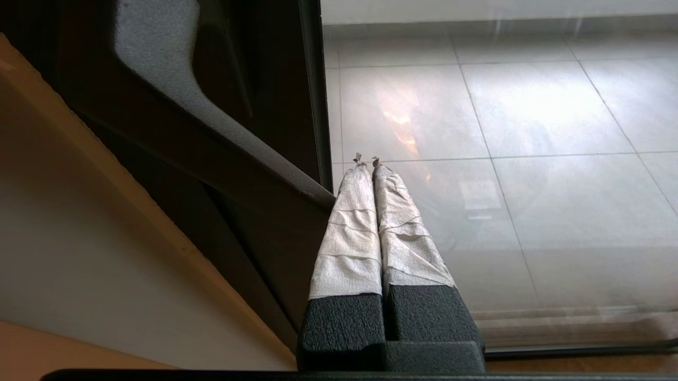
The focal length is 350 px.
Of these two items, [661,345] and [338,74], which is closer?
[661,345]

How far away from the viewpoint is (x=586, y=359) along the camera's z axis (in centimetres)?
100.6

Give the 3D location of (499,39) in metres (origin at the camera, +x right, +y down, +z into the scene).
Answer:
(0.809, -0.806, 1.768)

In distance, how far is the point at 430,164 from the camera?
1.406 metres

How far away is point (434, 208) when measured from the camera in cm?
130.7

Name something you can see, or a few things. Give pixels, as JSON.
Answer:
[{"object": "dark handle", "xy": [212, 121]}]

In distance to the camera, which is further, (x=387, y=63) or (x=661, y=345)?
(x=387, y=63)

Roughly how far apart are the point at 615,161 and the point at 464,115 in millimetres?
617

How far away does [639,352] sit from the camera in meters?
1.007

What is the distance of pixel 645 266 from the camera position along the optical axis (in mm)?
1165

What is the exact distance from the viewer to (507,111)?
5.055 ft

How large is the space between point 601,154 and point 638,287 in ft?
1.821

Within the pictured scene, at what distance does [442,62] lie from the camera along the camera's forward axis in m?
1.699

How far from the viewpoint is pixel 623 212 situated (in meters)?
1.270

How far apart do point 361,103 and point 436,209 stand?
2.001 ft

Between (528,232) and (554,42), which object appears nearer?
(528,232)

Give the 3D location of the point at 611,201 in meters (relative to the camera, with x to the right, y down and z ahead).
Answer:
(1.012, 0.018, 1.297)

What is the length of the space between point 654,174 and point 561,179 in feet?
1.201
